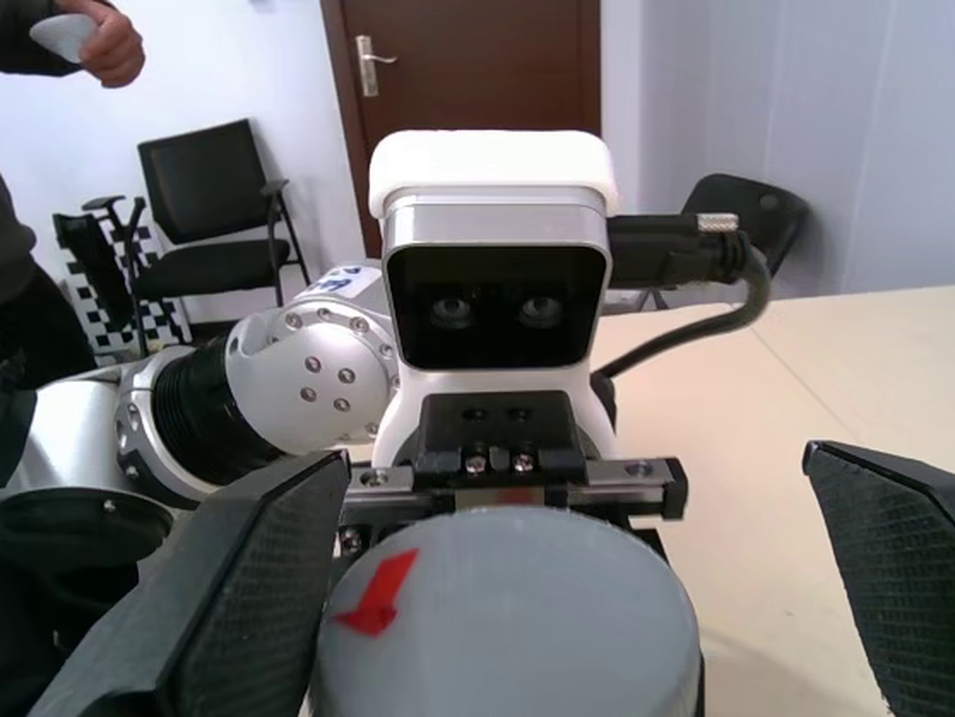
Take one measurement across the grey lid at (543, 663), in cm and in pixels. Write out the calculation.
Real span: about 4.6 cm
Edge pixels: (315, 663), (700, 663)
Apparent span = 700 - 315 = 385 px
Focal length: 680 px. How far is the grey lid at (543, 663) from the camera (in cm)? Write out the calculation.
Depth = focal length * real span / apparent span = 680 * 4.6 / 385 = 8.1 cm
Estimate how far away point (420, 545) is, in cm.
9.4
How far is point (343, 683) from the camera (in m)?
0.077
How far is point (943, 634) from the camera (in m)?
0.070
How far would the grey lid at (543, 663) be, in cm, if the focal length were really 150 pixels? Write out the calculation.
Depth = focal length * real span / apparent span = 150 * 4.6 / 385 = 1.8 cm
